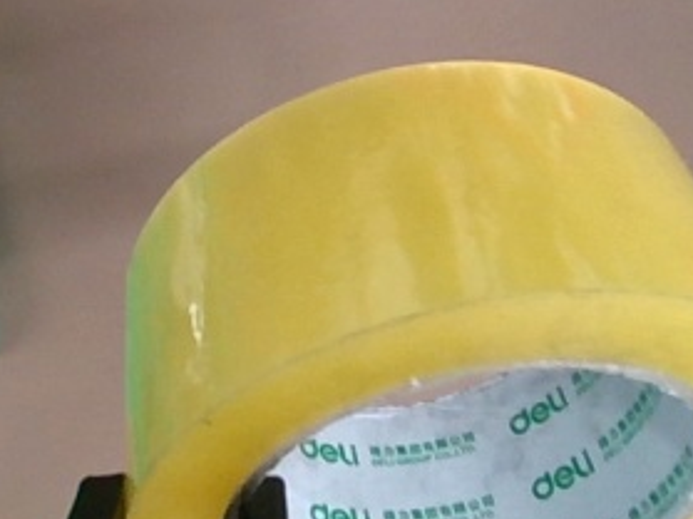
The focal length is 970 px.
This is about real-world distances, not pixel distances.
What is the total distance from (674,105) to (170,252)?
0.42 m

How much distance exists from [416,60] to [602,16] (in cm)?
9.6

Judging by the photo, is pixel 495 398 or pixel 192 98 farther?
pixel 192 98

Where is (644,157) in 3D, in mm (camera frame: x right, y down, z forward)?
(46, -16, 154)

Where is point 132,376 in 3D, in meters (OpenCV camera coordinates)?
(-0.035, 0.019, 0.158)

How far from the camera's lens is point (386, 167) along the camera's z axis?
14.1cm

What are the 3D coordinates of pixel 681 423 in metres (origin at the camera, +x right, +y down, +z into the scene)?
(0.055, 0.027, 0.170)

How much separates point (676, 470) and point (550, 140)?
0.07 metres

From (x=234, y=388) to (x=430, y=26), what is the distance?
349mm

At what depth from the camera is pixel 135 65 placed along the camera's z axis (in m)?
0.42

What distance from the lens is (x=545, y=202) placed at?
0.14m

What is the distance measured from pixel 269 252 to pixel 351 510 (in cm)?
8.1

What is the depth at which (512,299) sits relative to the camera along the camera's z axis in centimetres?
12.7

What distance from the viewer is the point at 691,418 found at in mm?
162

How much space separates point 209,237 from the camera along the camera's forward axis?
14.8 cm

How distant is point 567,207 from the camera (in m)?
0.14

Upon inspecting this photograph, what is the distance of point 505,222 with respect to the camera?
134 millimetres

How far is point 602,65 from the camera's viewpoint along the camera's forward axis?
49.2cm

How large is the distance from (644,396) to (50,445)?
41.2 centimetres
